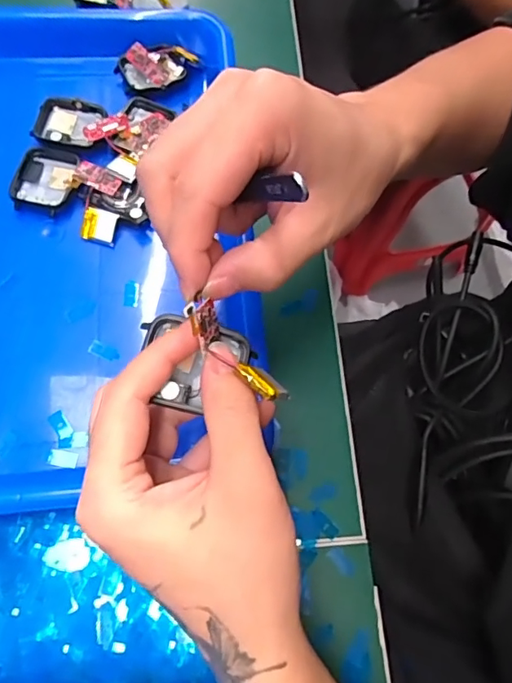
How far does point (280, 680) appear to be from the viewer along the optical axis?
0.177m

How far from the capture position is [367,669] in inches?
10.19

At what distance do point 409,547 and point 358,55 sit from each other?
0.547m

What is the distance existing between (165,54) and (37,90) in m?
0.096

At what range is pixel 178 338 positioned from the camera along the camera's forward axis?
0.645 feet

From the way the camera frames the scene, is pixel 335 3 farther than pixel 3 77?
Yes

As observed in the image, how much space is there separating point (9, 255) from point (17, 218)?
2.7cm

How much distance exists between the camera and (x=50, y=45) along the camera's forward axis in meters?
0.365

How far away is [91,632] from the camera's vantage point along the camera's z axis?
0.253 meters

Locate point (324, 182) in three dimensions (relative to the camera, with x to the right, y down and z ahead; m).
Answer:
(0.027, -0.063, 0.203)

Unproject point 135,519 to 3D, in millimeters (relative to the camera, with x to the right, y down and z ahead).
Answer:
(-41, 61, 173)

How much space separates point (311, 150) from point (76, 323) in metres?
0.176

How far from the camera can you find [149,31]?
14.53 inches

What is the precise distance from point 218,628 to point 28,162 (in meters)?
0.297

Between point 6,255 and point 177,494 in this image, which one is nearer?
point 177,494

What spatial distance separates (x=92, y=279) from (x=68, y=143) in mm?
98

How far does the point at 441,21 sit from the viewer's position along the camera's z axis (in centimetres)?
55.4

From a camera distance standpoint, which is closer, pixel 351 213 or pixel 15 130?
pixel 351 213

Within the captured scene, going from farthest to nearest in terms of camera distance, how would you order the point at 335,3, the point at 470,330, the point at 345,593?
the point at 335,3 > the point at 470,330 > the point at 345,593

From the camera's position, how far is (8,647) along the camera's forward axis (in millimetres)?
246

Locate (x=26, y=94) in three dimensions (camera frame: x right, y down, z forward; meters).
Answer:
(-0.164, -0.177, 0.364)

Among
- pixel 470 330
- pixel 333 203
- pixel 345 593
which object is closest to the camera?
pixel 333 203

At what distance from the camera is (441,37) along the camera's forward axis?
0.568 m
